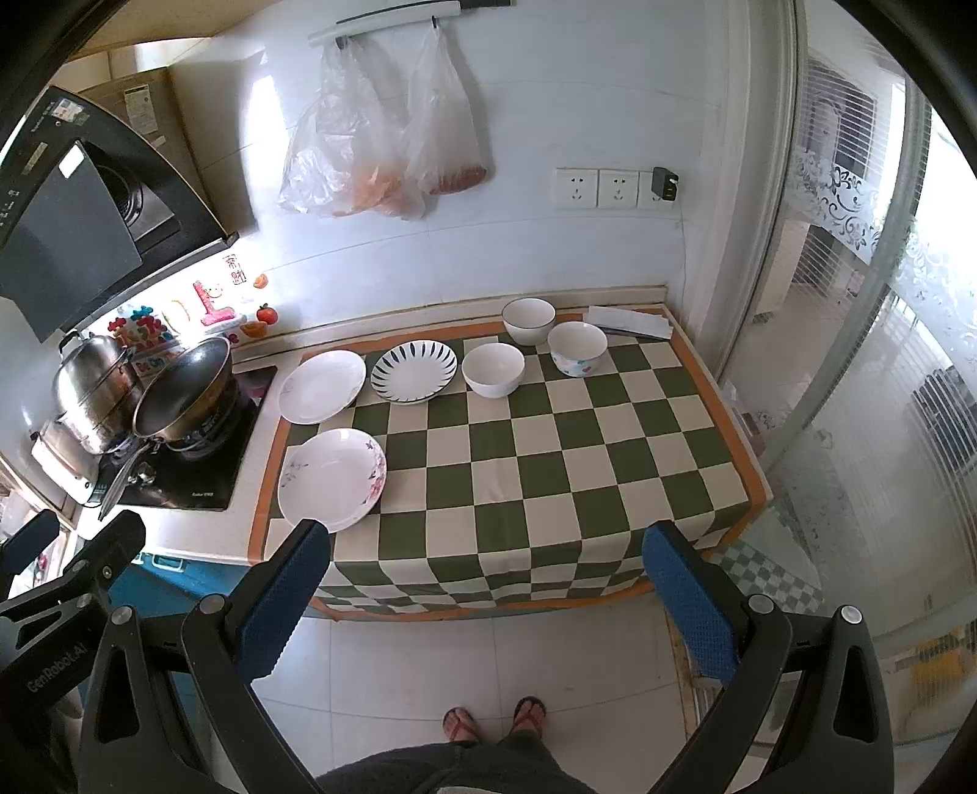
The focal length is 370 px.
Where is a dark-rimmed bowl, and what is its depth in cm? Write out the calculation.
Location: (529, 321)
Edge pixels: (503, 321), (554, 321)
Size in the image = 554 - 503 = 51 px
Actual size ≈ 10.8 cm
Depth = focal length * actual size / size in the image = 370 * 10.8 / 51 = 78.4 cm
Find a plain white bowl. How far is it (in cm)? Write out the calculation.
Location: (493, 369)
Edge pixels: (461, 371), (524, 371)
Size in the image = 524 - 461 = 63 px
Actual size ≈ 11.9 cm
Depth = focal length * actual size / size in the image = 370 * 11.9 / 63 = 69.9 cm
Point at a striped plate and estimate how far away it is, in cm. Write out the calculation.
Location: (414, 371)
Edge pixels: (372, 386), (456, 358)
Size in the image = sqrt((456 - 372)^2 + (386 - 358)^2) = 89 px
Actual size ≈ 18.3 cm
Depth = focal length * actual size / size in the image = 370 * 18.3 / 89 = 76.1 cm
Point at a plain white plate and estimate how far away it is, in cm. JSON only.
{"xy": [321, 386], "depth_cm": 77.5}
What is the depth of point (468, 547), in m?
0.52
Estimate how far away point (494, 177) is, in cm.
62.2
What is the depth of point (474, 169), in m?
0.57
